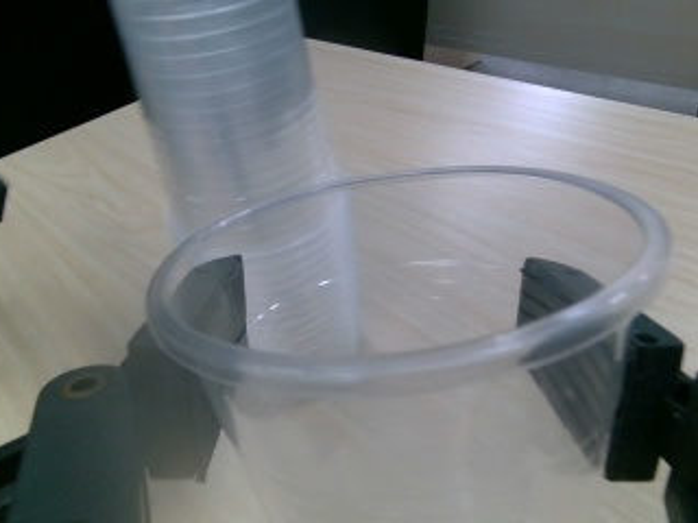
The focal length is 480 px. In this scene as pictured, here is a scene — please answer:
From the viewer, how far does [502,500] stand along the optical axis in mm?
68

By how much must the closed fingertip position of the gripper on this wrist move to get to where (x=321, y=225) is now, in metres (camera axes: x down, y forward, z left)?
(-0.018, 0.042, 0.016)

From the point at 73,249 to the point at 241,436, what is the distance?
0.309 meters

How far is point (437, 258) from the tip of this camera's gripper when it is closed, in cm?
5.6

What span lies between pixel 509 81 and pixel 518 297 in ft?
1.285

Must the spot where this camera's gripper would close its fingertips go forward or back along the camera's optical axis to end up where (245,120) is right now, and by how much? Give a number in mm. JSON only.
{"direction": "forward", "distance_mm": 27}

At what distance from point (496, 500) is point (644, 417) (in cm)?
2.9

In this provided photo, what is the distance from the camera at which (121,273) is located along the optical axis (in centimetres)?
30.0

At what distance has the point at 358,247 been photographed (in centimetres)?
16.6

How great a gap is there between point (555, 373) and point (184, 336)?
0.171 ft

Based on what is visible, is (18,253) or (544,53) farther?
(544,53)

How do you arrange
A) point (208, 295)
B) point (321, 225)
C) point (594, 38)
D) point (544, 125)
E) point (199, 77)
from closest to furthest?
point (208, 295) → point (199, 77) → point (321, 225) → point (544, 125) → point (594, 38)

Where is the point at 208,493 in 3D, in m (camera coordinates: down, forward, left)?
(0.094, 0.190, 0.057)

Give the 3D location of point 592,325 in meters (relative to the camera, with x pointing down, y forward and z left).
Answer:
(0.008, 0.062, -0.032)

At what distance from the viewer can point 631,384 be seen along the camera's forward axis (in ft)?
0.243

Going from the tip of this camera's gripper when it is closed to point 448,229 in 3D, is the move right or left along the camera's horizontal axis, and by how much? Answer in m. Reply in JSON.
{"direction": "right", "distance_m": 0.026}

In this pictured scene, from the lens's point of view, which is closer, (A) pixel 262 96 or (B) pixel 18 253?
(A) pixel 262 96

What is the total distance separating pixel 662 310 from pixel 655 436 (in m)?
0.192

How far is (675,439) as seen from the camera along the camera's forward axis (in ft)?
0.239

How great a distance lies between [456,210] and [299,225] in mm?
50

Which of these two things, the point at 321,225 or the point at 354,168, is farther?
the point at 354,168

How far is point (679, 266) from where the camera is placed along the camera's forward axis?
258mm

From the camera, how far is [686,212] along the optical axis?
292mm

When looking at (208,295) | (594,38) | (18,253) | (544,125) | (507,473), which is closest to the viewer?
(507,473)

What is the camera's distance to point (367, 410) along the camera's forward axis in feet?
0.196

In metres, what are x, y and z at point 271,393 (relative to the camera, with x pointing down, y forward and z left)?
(0.017, 0.061, 0.010)

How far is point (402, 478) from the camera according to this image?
65 mm
